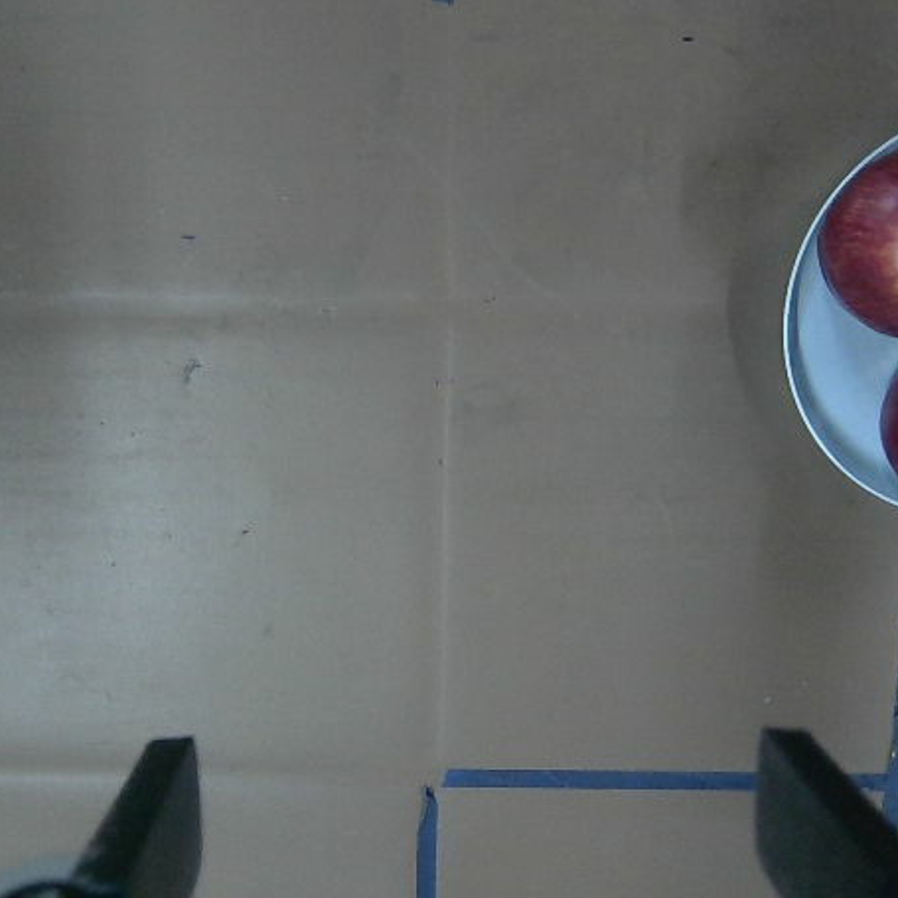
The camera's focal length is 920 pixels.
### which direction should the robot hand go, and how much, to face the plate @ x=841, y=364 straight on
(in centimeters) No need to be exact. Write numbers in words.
Eighteen centimetres right; six centimetres up.

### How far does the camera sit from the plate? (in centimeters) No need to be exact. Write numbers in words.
Forty-one centimetres.

